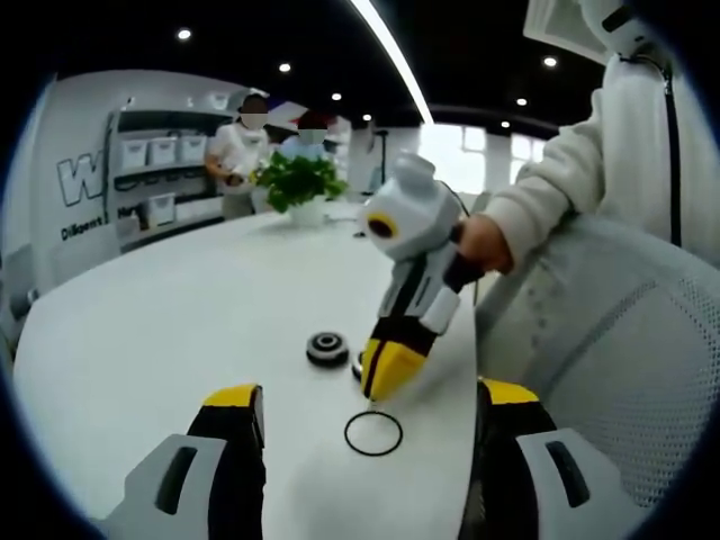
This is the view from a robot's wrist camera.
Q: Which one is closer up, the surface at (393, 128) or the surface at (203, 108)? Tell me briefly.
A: the surface at (203, 108)
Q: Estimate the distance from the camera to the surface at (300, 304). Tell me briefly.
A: Looks like 34.7 cm.
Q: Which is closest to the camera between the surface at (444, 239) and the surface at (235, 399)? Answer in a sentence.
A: The surface at (235, 399) is closer to the camera.
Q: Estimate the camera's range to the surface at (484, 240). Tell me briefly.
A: Close to 20.1 cm.
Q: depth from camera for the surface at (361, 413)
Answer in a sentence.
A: I'd say 17.6 cm.
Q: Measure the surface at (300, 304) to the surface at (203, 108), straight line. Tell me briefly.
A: Straight line: 242.3 cm.
